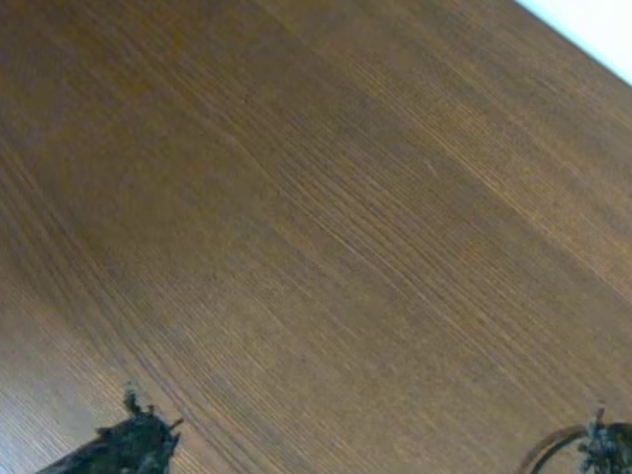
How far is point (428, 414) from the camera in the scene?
0.37m

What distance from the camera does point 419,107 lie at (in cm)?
43.7

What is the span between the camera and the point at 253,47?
46.6 cm

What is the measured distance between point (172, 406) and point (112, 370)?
4.9cm

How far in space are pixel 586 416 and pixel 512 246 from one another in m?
0.13

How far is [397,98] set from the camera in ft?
1.45

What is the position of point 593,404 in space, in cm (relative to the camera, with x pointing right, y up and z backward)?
(19.3, -11.7, -36.2)

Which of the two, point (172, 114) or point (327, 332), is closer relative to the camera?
point (327, 332)

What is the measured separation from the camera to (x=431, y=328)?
388 millimetres

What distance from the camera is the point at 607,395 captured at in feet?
1.19

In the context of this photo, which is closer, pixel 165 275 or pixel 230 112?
pixel 165 275

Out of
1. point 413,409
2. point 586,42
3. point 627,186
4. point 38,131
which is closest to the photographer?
point 413,409

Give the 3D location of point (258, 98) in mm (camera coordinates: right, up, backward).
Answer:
(-43, 108, -452)

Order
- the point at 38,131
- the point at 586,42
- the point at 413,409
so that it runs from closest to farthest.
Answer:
the point at 413,409, the point at 586,42, the point at 38,131

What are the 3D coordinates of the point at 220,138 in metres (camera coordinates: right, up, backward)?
(-0.071, 0.076, -0.445)

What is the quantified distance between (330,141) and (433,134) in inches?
3.16

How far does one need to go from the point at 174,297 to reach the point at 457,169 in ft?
0.75

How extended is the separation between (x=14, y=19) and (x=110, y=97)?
11.0 cm

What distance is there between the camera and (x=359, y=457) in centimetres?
37.0

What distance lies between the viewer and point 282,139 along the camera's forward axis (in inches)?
17.33

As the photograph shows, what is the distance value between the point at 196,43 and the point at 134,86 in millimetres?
60

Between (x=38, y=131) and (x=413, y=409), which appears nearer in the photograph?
(x=413, y=409)

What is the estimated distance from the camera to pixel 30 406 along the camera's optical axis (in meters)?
0.40
